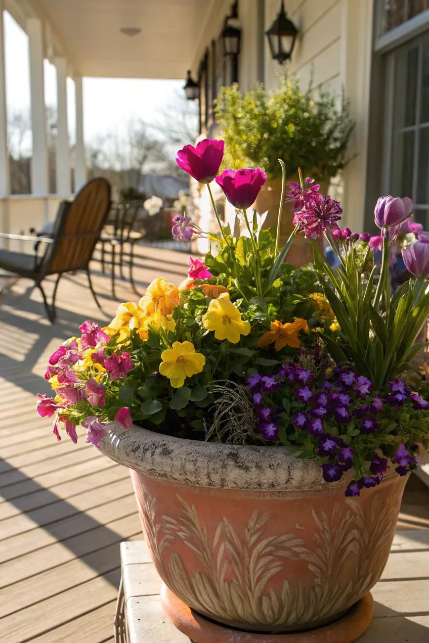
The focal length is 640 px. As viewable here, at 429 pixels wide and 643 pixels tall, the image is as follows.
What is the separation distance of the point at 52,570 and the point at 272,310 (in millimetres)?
1002

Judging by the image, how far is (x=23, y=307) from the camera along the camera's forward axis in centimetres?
532

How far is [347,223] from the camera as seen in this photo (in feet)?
10.9

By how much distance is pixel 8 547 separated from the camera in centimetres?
175

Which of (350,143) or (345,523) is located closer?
(345,523)

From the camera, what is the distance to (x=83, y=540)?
1.80 m

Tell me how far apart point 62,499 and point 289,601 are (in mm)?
1191

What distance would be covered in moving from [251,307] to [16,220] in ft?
22.0

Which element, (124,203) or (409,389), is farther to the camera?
(124,203)

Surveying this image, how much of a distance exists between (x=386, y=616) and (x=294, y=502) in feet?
1.38

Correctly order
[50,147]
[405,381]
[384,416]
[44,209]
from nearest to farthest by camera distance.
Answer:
1. [384,416]
2. [405,381]
3. [44,209]
4. [50,147]

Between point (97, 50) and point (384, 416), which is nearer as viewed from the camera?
point (384, 416)

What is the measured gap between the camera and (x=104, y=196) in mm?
4788

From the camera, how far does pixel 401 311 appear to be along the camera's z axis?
1.02 meters

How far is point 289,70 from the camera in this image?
442 centimetres

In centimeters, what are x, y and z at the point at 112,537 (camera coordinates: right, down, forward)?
(-29, 61, 182)

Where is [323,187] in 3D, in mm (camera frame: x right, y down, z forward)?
(530, -651, 3089)

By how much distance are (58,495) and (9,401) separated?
102 cm

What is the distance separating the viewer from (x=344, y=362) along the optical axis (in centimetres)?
109

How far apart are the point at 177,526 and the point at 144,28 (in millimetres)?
9462

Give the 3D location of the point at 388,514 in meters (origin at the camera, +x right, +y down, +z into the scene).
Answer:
(0.29, 0.32, 1.07)

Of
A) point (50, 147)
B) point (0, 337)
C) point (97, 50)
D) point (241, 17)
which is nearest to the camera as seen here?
point (0, 337)

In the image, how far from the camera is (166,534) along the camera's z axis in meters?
1.05
